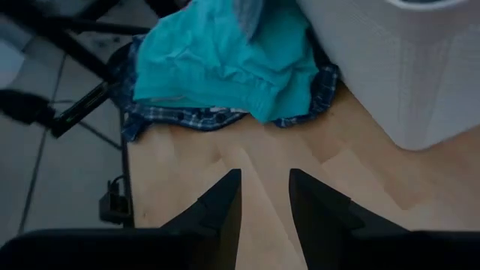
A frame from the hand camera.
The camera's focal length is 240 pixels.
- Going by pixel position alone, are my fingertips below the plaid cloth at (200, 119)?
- Yes
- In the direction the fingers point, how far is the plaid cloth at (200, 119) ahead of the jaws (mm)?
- Roughly 366 millimeters
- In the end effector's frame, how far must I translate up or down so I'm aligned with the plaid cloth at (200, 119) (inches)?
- Down 3.2 inches
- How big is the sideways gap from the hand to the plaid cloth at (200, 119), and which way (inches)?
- Left 3.7 inches
